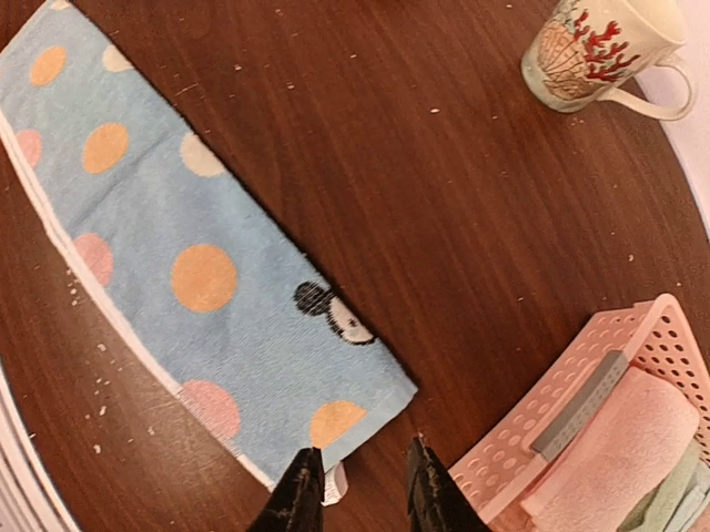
<question>is the spot at pixel (x=675, y=310) further away than 400 millimetres from cam
Reply YES or NO.</question>
<answer>NO.</answer>
<question>is the spot at pixel (x=555, y=162) further away than 220 millimetres from cam
Reply YES or NO.</question>
<answer>YES.</answer>
<question>is the spot at pixel (x=534, y=196) further away than 200 millimetres from cam
Reply YES or NO.</question>
<answer>YES.</answer>
<question>is the spot at pixel (x=48, y=300) further away than 120 millimetres from cam
Reply YES or NO.</question>
<answer>YES.</answer>
<question>is the spot at pixel (x=251, y=256) further away than 100 millimetres from cam
Reply YES or NO.</question>
<answer>YES.</answer>
<question>is the spot at pixel (x=230, y=371) further away than 400 millimetres from cam
Reply YES or NO.</question>
<answer>NO.</answer>
<question>Is it more than 600 millimetres from the camera to the spot at pixel (x=334, y=51)? Reply YES or NO.</question>
<answer>NO.</answer>
<question>How far are the spot at pixel (x=555, y=162) and the spot at pixel (x=534, y=196) from each other?</question>
<answer>44 millimetres.</answer>
